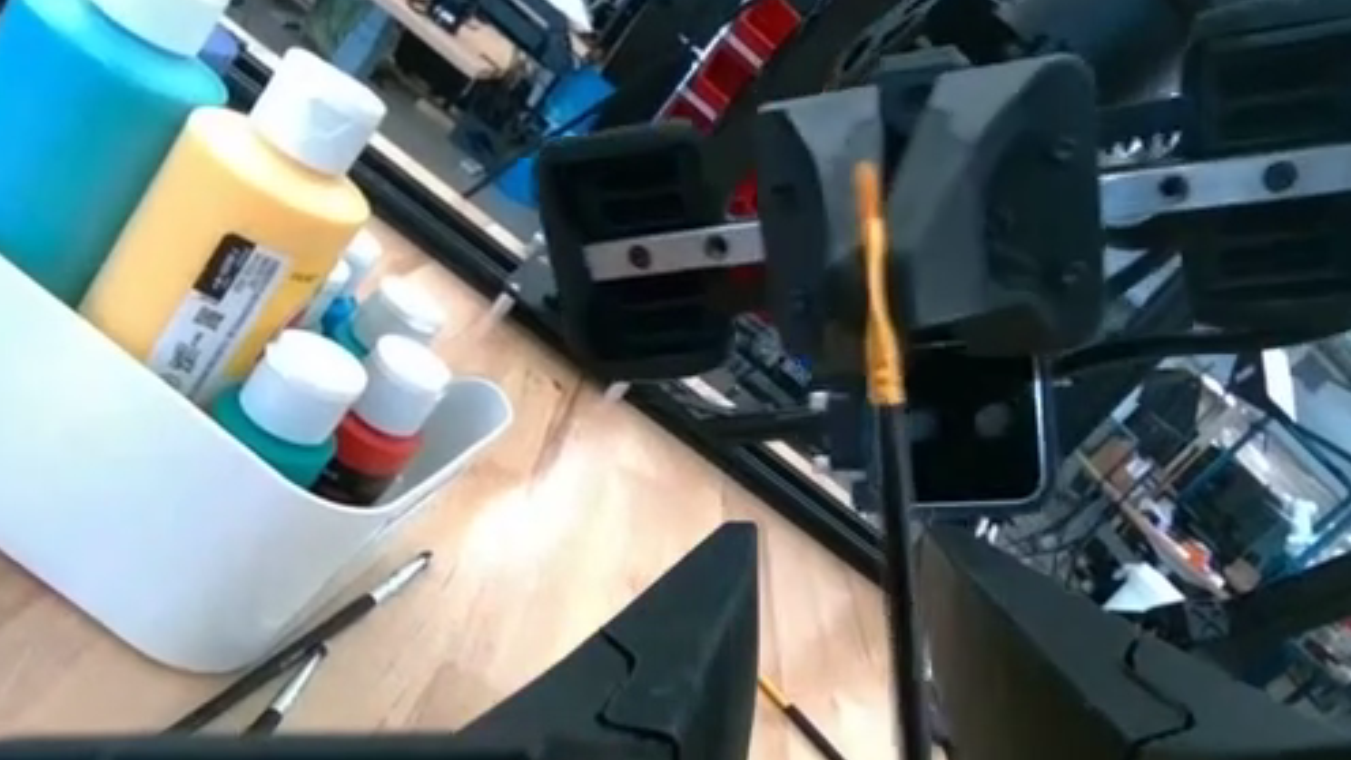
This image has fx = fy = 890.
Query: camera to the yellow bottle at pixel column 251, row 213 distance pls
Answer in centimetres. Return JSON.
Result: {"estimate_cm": 22.7}
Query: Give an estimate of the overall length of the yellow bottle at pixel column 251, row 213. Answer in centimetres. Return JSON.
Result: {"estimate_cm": 9.4}
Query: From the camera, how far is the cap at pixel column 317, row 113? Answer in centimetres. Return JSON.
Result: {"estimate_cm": 22.9}
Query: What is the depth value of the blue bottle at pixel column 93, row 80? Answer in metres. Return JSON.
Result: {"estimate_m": 0.220}
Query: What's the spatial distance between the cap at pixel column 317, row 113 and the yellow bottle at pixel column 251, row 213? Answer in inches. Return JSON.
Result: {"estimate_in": 1.2}
